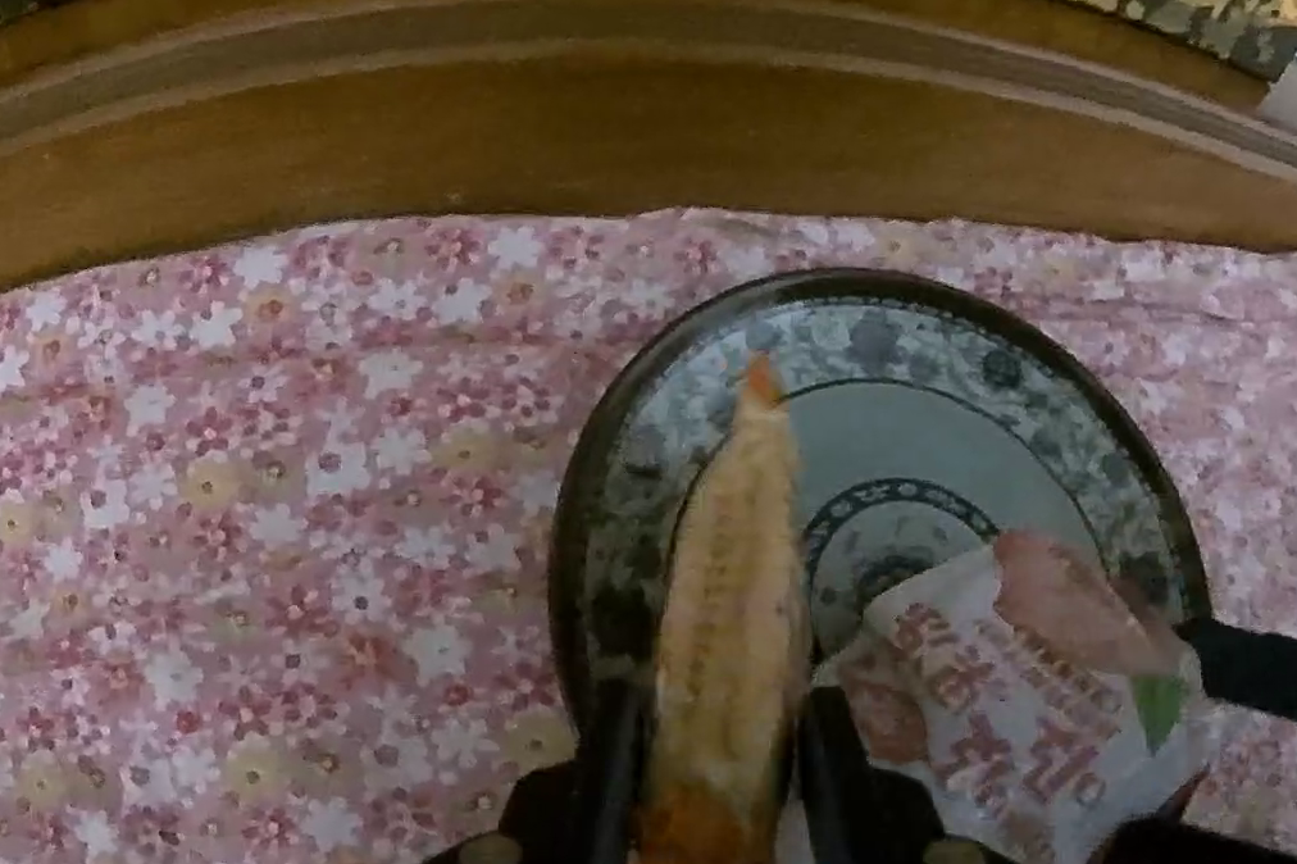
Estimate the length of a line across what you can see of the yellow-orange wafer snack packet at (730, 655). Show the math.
Actual size ≈ 2.5 cm
Edges: (653, 645), (808, 667)
Size in pixels = √((808 − 653)² + (667 − 645)²) = 157 px
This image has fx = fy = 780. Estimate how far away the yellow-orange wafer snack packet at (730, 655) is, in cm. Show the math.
Depth = focal length × actual size ÷ size in pixels = 780 × 2.5 ÷ 157 = 12.4 cm
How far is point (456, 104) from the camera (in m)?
0.148
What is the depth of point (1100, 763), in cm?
12.6
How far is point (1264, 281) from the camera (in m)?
0.249
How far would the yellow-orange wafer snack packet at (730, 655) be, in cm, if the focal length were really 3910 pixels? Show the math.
Depth = focal length × actual size ÷ size in pixels = 3910 × 2.5 ÷ 157 = 62.3 cm
